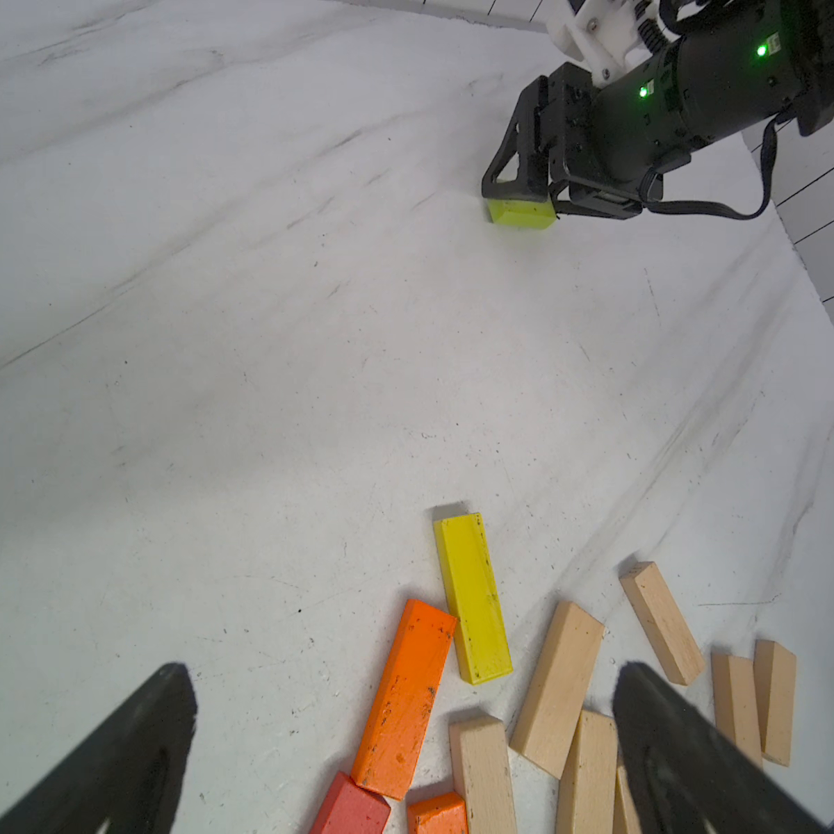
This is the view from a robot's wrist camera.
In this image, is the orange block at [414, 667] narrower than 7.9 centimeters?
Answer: Yes
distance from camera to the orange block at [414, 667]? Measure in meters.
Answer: 0.26 meters
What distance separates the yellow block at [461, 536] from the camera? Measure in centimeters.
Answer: 29 centimeters
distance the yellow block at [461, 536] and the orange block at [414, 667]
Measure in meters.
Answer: 0.07 meters
